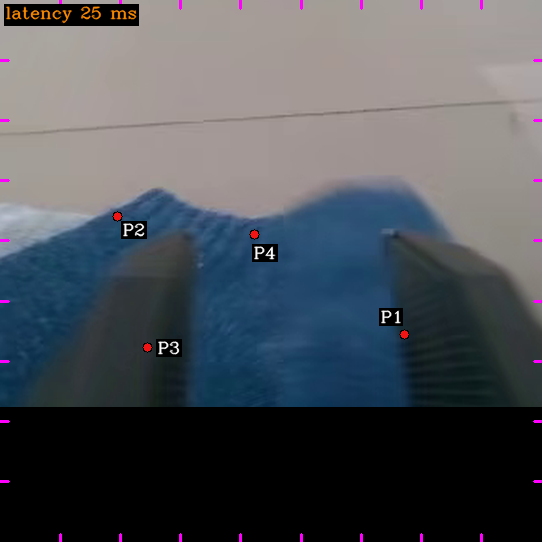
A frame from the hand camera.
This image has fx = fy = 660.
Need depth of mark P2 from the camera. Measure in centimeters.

16.4

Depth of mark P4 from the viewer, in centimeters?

16.0

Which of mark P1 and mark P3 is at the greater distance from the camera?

mark P1

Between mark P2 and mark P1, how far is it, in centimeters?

9.2

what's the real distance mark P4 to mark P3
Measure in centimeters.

9.2

